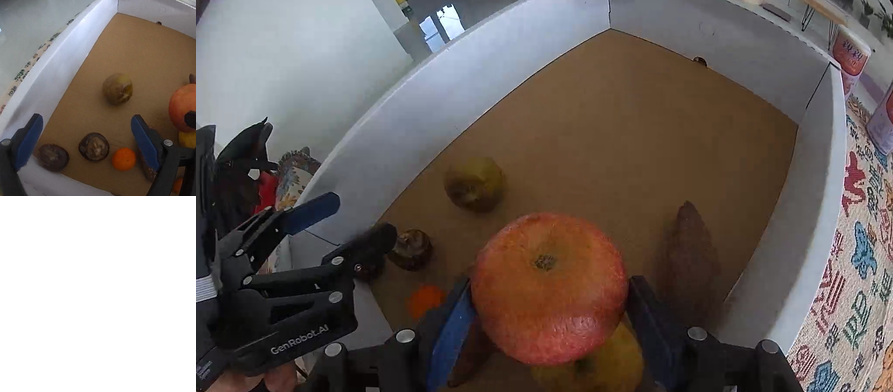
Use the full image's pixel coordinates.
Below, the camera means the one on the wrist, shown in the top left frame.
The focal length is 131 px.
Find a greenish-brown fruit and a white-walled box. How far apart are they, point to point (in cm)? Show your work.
Greenish-brown fruit: at (117, 92), depth ≈ 18.1 cm
White-walled box: at (66, 50), depth ≈ 17.7 cm
Gap in the image plane ≈ 9.2 cm
Depth gap = 18.1 − 17.7 = 0.4 cm
Distance = √(gap in the image plane² + depth gap²) = √(9.2² + 0.4²) = 9.2 cm
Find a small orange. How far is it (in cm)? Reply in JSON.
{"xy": [124, 158], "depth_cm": 13.9}
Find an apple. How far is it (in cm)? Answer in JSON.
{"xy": [188, 105], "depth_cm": 11.4}
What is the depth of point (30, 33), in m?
1.335
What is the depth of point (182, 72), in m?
0.232
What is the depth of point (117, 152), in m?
0.150
